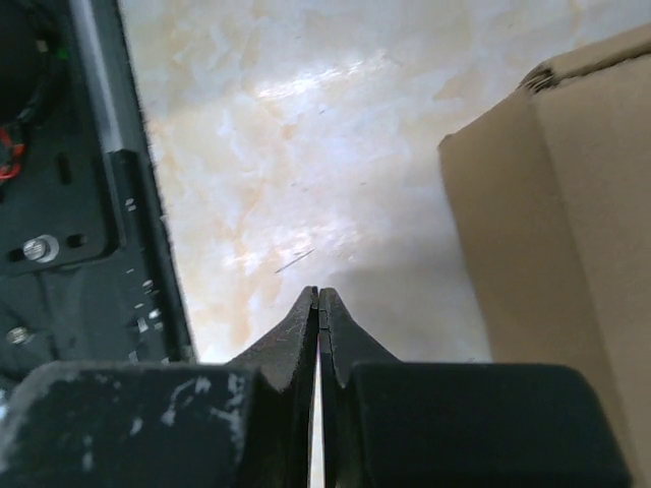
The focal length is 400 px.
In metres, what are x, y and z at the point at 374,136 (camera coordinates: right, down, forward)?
(0.021, -0.047, 0.171)

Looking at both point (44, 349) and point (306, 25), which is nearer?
point (306, 25)

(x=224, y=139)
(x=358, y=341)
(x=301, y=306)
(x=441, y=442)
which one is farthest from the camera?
(x=224, y=139)

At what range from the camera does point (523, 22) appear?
15.7 cm

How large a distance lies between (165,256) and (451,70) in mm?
155

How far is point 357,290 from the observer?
17.6 cm

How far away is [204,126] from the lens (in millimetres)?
186

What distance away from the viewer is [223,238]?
0.187m

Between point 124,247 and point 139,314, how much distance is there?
0.034 metres

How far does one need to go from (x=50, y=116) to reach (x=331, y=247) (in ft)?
0.491

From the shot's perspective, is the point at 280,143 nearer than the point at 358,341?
No

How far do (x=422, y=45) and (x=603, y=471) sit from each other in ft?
0.558

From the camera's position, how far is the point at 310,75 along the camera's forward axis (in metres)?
0.175

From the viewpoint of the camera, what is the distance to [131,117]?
19.3 cm

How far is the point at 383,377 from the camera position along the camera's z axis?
0.033 metres

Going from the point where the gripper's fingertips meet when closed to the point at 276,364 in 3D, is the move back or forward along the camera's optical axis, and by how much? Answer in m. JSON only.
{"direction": "back", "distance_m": 0.070}

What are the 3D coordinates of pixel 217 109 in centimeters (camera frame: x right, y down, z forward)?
(-5.0, -6.4, 18.4)

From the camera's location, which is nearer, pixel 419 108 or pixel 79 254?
pixel 419 108

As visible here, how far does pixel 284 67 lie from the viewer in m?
0.177

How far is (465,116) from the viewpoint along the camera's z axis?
163mm

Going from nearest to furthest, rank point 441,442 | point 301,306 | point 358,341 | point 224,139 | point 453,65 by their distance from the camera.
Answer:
point 441,442 < point 358,341 < point 301,306 < point 453,65 < point 224,139

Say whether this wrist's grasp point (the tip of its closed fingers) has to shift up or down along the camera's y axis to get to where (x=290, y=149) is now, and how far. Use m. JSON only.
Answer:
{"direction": "up", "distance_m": 0.064}

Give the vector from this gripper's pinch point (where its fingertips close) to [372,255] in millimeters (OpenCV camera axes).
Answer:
(24, -16, 25)

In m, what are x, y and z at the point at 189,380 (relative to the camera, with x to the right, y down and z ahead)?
(-0.011, 0.011, 0.033)

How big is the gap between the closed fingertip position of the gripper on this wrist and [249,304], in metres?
0.050

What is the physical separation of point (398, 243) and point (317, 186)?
1.70 inches

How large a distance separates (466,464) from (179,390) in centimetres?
2.3
